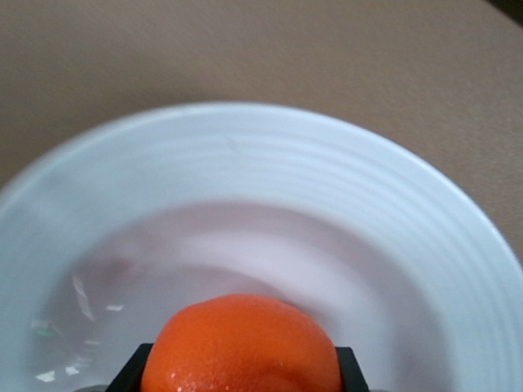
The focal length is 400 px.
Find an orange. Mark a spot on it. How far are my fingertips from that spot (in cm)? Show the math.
Where the fingertips would meet: at (246, 377), depth ≈ 16.4 cm
Orange: at (241, 387), depth ≈ 10.7 cm
Forward = object depth − fingertip depth = 10.7 − 16.4 = -5.7 cm
Right of the fingertips ≈ 0.2 cm
Down from the fingertips ≈ -1.9 cm
Total distance = √(forward² + right² + down²) = √((-5.7)² + 0.2² + (-1.9)²) = 6.0 cm
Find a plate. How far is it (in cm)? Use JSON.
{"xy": [175, 207], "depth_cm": 15.4}
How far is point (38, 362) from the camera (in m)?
0.162
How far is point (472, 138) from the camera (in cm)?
15.3
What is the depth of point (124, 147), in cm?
14.4
